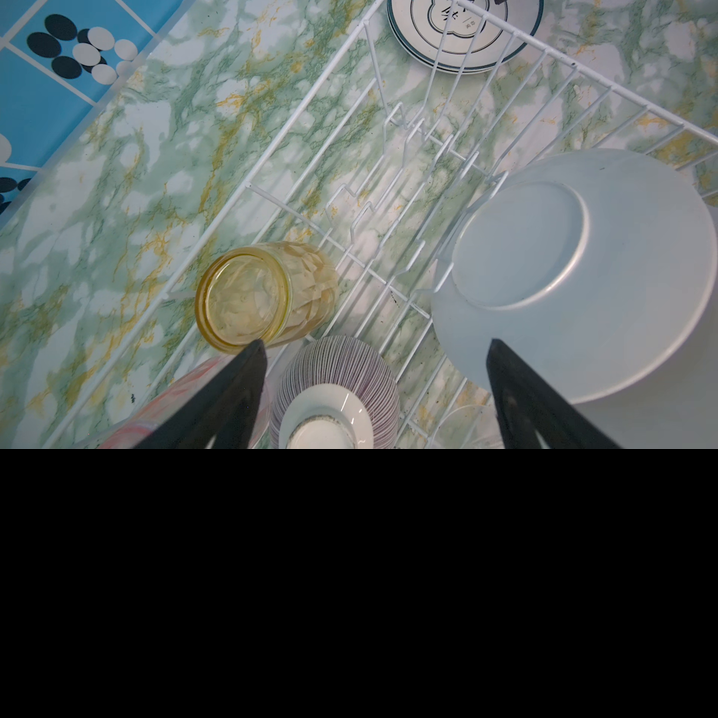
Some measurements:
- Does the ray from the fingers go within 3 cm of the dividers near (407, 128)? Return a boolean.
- false
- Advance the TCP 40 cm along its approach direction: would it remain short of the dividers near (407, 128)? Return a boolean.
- false
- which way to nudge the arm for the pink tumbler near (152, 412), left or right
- left
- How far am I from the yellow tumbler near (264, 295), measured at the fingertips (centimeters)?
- approximately 9.7 cm
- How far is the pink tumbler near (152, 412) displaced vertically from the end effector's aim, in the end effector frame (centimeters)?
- 9.2 cm down
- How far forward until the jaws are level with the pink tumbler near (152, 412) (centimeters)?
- approximately 2.9 cm
